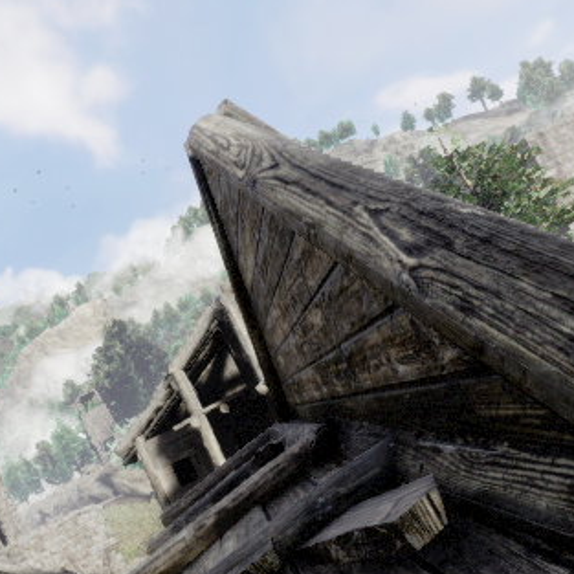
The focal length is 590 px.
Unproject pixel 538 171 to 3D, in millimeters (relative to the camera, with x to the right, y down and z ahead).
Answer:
(8507, -3713, 22902)

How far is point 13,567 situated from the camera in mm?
19352

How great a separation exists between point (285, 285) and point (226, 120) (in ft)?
5.06

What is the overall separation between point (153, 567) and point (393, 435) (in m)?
2.59

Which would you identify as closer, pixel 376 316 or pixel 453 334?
pixel 453 334

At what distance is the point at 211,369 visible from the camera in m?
24.9

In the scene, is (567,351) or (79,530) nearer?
(567,351)

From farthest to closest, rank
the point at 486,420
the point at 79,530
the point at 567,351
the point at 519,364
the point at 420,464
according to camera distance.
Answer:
the point at 79,530, the point at 420,464, the point at 486,420, the point at 519,364, the point at 567,351

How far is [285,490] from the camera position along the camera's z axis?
474 centimetres

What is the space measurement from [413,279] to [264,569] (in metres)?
1.59

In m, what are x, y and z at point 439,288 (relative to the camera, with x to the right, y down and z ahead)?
(0.49, 0.02, 2.07)

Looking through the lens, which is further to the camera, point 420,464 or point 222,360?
point 222,360

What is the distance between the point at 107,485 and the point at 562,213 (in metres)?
51.2

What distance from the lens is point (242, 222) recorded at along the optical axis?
519cm

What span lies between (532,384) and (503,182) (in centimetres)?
2088

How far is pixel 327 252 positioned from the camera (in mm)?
2999

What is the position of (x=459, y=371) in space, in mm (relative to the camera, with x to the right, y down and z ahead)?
(623, 323, 2242)

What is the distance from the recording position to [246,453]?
30.1ft

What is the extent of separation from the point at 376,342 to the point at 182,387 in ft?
50.5

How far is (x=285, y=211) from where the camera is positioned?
342cm

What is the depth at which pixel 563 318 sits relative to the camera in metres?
1.61

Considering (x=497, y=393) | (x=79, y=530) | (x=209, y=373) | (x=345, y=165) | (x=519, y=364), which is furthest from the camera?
(x=79, y=530)

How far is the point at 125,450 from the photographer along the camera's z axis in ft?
63.9
